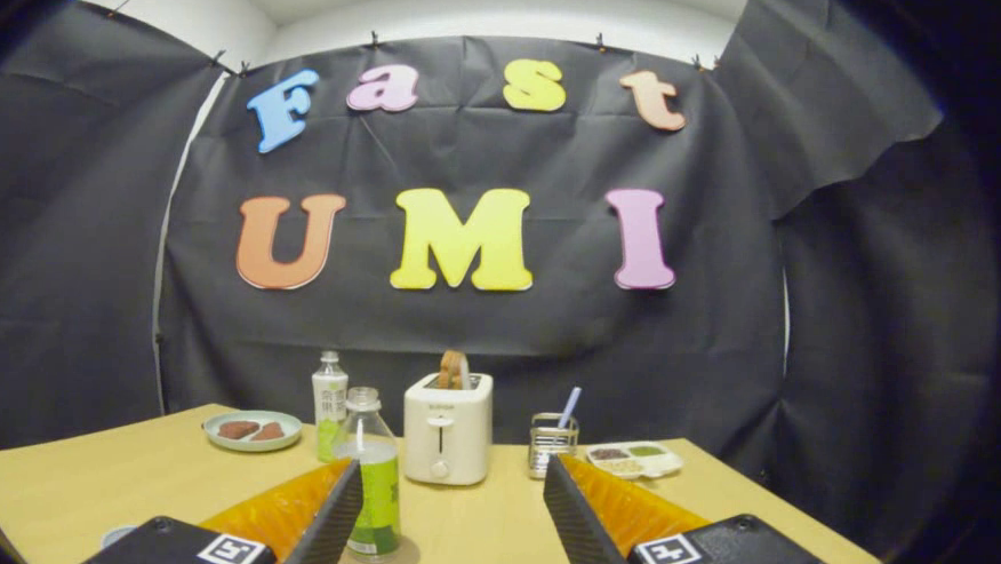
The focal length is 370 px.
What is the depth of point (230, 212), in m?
0.856
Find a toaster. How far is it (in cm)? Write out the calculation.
Pixel: (448, 428)
Opposite edges: (404, 427), (491, 430)
Size in pixels = √((491 − 404)² + (430 − 427)²) = 87 px
Physical size ≈ 13.1 cm
Depth = focal length × physical size ÷ size in pixels = 370 × 13.1 ÷ 87 = 55.7 cm
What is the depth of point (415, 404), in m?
0.529
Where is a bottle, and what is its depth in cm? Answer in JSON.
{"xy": [374, 485], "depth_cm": 28.3}
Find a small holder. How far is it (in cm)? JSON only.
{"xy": [552, 443], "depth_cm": 55.4}
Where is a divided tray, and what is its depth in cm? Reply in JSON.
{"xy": [633, 459], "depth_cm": 53.1}
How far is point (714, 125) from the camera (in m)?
0.729
